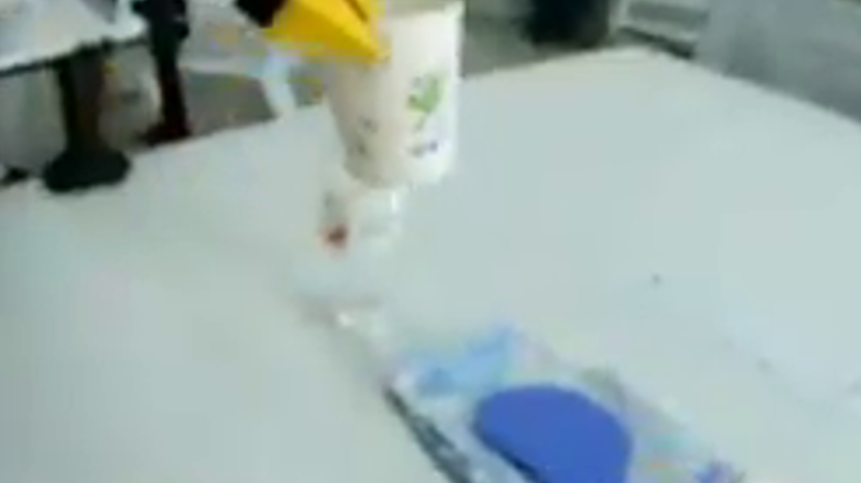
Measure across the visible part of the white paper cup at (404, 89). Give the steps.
Real size ≈ 5.8 cm
Endpoints: (327, 89), (456, 89)
Size in pixels = 456 − 327 = 129 px
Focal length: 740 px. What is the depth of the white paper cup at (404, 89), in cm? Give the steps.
Distance = focal length × real size ÷ size in pixels = 740 × 5.8 ÷ 129 = 33.3 cm
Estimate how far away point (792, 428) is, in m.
0.405
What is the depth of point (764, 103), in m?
0.973
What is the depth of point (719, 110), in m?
0.943
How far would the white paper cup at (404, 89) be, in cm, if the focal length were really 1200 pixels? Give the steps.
Distance = focal length × real size ÷ size in pixels = 1200 × 5.8 ÷ 129 = 54.0 cm
